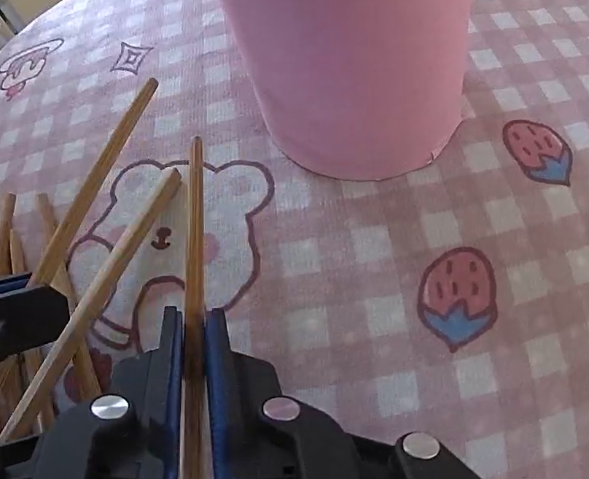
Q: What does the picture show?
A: A dark gripper holds a thin wooden stick over a pink and white checked cloth printed with a bear and strawberries, with more sticks at the left and a pink cup-like container at the top.
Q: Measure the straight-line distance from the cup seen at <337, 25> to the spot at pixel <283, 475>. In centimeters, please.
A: about 9.5 cm
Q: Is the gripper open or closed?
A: The gripper is closed on a thin stick.
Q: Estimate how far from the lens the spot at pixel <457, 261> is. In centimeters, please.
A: about 13.6 cm
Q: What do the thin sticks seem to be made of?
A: They seem to be made of wood or bamboo.
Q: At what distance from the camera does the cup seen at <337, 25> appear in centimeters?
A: about 9.9 cm
